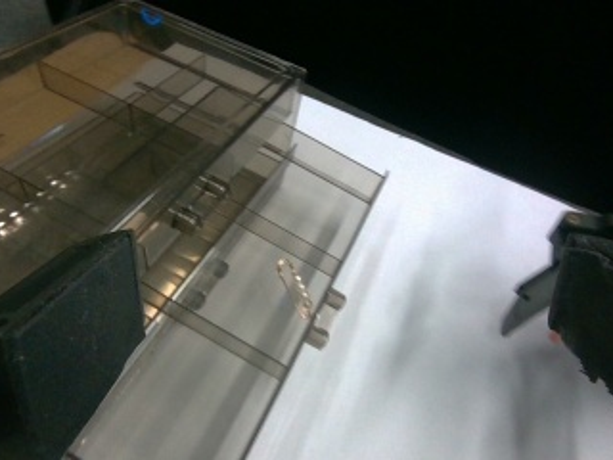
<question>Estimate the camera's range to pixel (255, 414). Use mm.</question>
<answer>228 millimetres</answer>
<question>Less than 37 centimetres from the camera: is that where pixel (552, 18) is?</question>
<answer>no</answer>
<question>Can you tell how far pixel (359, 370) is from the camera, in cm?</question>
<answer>25.6 centimetres</answer>
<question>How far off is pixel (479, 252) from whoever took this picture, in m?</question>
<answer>0.341 metres</answer>
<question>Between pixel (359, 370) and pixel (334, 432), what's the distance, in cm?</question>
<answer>4.0 centimetres</answer>
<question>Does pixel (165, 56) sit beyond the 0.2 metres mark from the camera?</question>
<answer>yes</answer>
